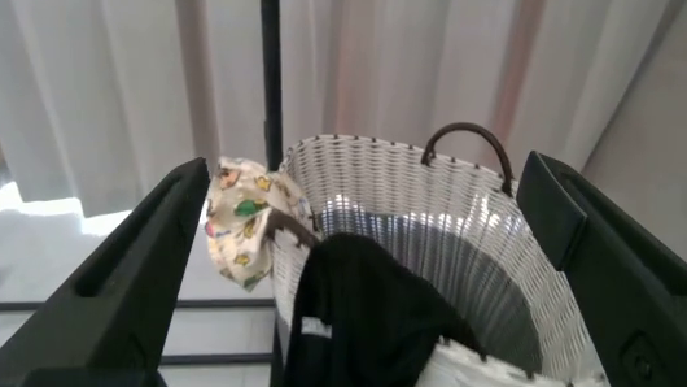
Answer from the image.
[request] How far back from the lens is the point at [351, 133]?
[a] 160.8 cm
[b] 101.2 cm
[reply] b
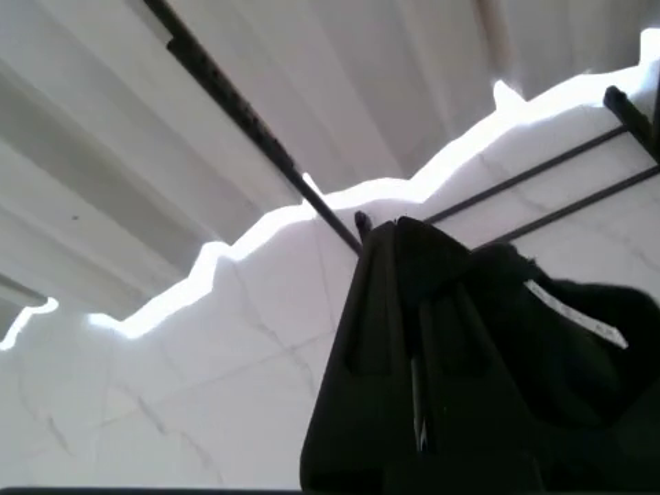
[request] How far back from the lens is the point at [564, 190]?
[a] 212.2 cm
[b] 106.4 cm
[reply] b
